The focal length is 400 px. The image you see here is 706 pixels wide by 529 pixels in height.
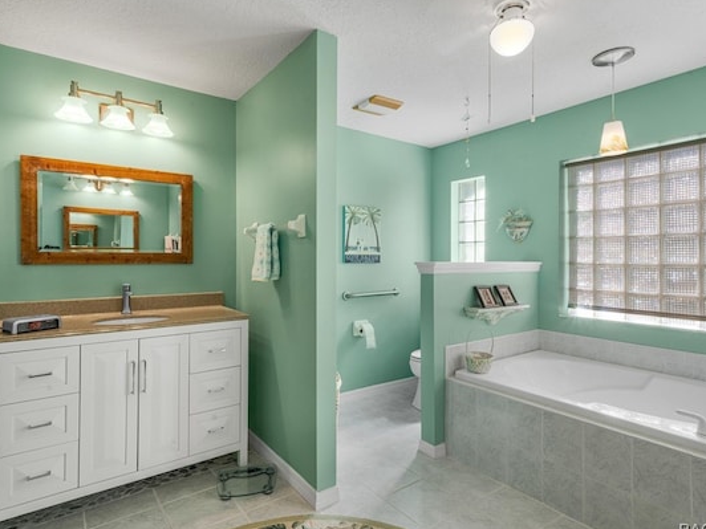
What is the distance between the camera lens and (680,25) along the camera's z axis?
6.78 feet

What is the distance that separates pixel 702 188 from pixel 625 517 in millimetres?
2078

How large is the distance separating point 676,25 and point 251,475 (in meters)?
3.47

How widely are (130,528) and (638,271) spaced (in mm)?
3559

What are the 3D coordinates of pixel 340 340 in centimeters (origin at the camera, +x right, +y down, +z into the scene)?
(-12, 69, 364)

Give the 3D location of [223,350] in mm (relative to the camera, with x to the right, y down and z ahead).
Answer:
(-794, 528, 2427)

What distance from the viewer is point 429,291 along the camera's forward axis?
2752 millimetres

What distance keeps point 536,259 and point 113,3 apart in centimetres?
340

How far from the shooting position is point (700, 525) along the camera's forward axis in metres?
1.65

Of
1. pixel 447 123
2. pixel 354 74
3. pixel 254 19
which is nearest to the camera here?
pixel 254 19

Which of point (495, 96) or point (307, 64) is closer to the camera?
point (307, 64)

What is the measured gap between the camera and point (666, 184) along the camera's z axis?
2.74 meters

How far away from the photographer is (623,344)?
2.93 metres

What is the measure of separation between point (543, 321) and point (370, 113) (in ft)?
7.56

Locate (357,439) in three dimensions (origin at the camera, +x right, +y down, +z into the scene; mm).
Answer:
(34, 1312, 2967)

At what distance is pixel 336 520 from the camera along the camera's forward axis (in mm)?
2040

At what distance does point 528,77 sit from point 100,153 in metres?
2.90

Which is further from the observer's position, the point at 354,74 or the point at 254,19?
the point at 354,74

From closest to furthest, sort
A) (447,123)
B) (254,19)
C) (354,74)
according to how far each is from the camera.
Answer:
(254,19) < (354,74) < (447,123)

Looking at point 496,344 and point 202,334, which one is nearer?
point 202,334

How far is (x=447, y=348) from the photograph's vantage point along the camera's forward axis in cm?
278

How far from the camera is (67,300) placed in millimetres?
2486

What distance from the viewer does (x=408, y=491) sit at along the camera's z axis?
2300 millimetres
